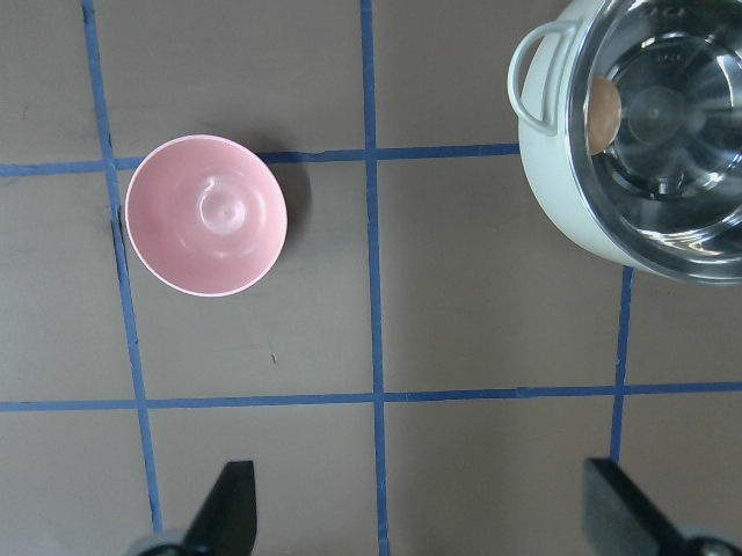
Q1. In gripper-forward terms, how far away is the tan egg from the tips? No need to be exact.
A1. 26cm.

Q2. sideways and vertical correction to aim the gripper at the tan egg? No need to be exact.
A2. Right 16cm / up 16cm.

